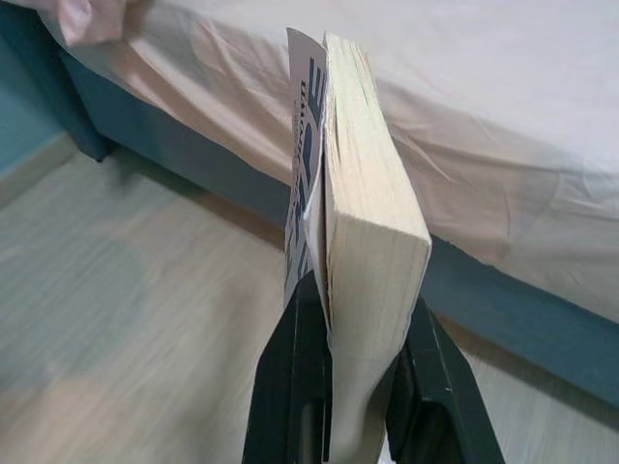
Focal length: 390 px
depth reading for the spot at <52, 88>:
78.1 cm
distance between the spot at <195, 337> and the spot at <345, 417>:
70.9 cm
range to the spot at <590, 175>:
36.8 cm
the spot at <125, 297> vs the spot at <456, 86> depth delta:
35.0 cm
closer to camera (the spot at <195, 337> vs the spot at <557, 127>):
the spot at <557, 127>
